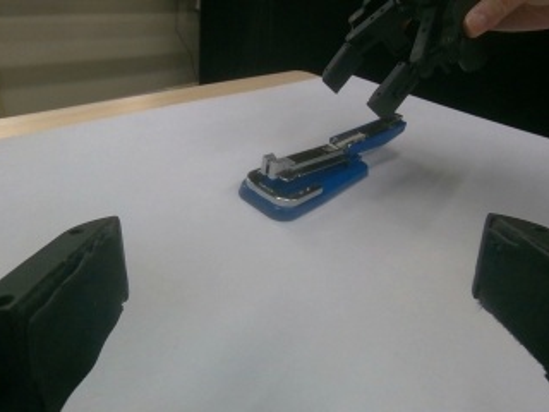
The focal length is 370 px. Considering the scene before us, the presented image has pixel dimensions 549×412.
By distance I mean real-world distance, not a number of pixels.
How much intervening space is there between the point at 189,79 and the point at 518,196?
5.200ft

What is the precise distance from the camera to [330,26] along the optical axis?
1038 mm

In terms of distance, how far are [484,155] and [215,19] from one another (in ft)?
3.996

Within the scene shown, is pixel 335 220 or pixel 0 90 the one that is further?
pixel 0 90

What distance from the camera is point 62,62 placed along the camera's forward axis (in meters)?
1.314

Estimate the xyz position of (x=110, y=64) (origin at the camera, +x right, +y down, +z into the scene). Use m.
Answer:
(-0.642, -0.555, 1.433)

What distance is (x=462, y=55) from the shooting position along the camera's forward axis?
0.297 metres

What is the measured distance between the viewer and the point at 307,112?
19.94 inches

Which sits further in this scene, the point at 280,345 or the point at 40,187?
the point at 40,187

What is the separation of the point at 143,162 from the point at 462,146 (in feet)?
1.278

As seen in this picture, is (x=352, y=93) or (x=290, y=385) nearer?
(x=290, y=385)

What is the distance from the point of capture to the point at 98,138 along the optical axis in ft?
1.184

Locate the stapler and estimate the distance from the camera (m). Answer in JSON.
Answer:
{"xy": [311, 177], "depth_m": 0.318}

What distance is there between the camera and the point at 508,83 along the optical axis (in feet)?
2.679

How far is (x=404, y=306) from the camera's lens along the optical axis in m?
0.236

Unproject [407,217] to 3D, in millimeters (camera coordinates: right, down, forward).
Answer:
(114, 10, 323)

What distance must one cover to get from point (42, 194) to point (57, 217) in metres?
0.033

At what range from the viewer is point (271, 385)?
17.9 cm
